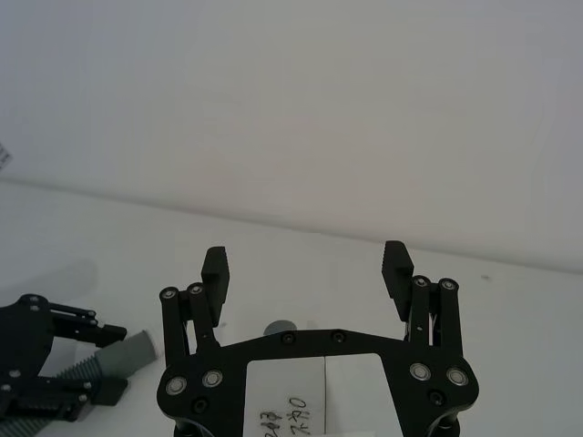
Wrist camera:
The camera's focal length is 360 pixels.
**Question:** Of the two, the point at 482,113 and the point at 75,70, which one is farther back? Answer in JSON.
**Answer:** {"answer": "point at 75,70"}

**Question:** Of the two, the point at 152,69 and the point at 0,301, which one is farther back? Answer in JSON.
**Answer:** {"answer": "point at 152,69"}

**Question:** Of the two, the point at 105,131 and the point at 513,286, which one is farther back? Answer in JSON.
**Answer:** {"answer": "point at 105,131"}

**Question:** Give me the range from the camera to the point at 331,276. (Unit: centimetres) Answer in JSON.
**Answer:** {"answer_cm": 38.8}

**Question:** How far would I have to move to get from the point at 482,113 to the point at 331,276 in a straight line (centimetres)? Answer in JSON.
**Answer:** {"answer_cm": 22.1}

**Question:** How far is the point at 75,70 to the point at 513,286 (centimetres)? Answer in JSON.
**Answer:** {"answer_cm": 53.8}

